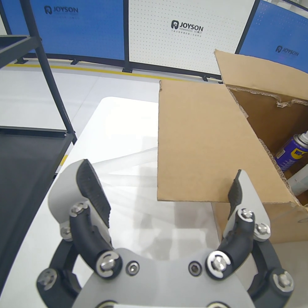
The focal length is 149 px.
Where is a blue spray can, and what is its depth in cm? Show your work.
Position in the image: (296, 150)
Edges: (288, 140), (302, 157)
Size in pixels = √((302 - 288)² + (157 - 140)²) = 22 px
Real size ≈ 4.5 cm
Depth = focal length · real size / size in pixels = 149 · 4.5 / 22 = 30.5 cm
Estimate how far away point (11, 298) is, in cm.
16.3
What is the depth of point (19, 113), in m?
1.26
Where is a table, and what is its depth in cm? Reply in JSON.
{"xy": [110, 123], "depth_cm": 40.3}
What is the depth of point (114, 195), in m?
0.27
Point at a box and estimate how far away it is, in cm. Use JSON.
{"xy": [204, 133], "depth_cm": 17.2}
